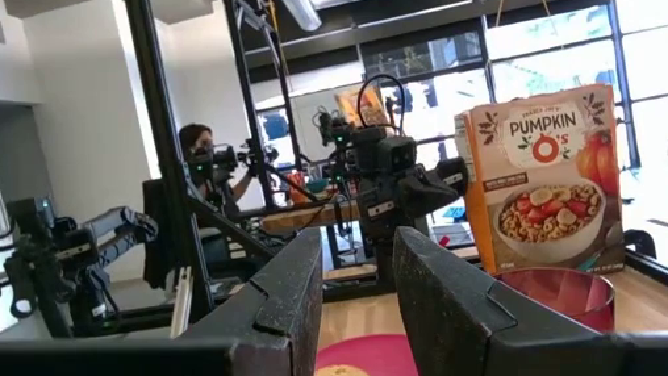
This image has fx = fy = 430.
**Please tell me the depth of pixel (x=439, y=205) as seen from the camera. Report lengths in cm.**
Pixel (x=439, y=205) sits about 57 cm away.

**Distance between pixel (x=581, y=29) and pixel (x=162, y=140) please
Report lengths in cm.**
~480 cm

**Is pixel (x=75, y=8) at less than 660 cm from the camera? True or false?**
True.

